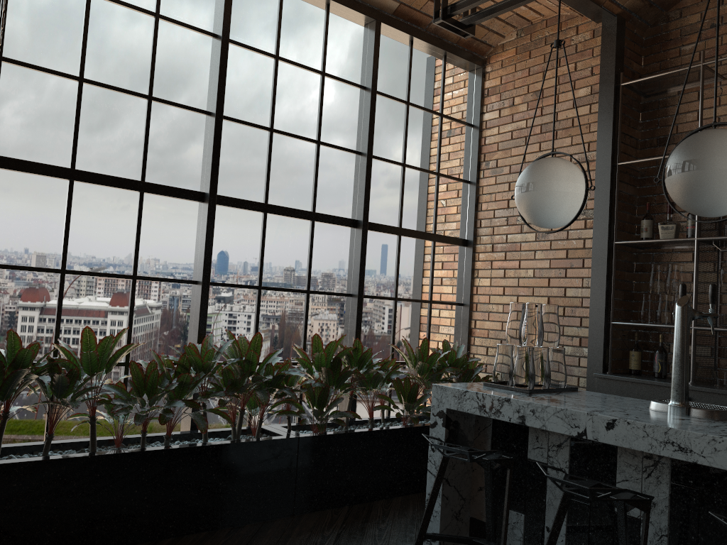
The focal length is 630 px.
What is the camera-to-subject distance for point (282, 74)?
14.2ft

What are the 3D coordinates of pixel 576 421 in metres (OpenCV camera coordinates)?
(0.82, 0.57, 2.42)

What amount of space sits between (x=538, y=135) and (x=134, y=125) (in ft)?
10.1

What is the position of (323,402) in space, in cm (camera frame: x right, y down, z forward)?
(-25, 81, 390)

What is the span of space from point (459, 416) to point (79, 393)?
1824 mm

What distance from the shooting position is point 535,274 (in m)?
4.94

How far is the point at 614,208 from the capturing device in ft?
14.9

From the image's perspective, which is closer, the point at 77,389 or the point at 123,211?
the point at 77,389

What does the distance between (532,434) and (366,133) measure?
2716 mm

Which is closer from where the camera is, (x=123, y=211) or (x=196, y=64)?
(x=123, y=211)

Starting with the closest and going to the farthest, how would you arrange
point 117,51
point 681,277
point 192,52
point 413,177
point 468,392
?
point 468,392, point 117,51, point 192,52, point 681,277, point 413,177

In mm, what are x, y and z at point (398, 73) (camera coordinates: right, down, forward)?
(280, -1586, 5014)

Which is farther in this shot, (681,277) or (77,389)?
(681,277)

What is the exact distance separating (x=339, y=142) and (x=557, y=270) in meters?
1.91

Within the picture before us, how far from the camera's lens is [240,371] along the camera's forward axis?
3.53m

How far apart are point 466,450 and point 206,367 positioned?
4.92ft

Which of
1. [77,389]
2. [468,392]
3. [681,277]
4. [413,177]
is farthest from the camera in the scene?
[413,177]

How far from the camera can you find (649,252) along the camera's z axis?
4.67m

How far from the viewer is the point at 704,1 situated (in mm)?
4516

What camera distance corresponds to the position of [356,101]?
474 centimetres

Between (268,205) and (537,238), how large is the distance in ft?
7.04

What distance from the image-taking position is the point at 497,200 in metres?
5.31

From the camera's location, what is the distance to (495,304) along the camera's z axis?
5232 millimetres
